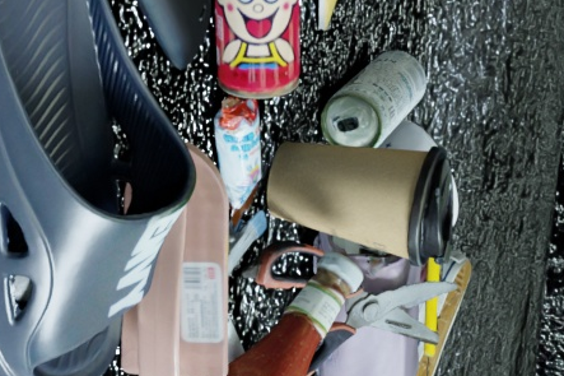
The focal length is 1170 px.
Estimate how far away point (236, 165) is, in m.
0.77
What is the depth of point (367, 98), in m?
1.01
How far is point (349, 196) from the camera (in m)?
0.85
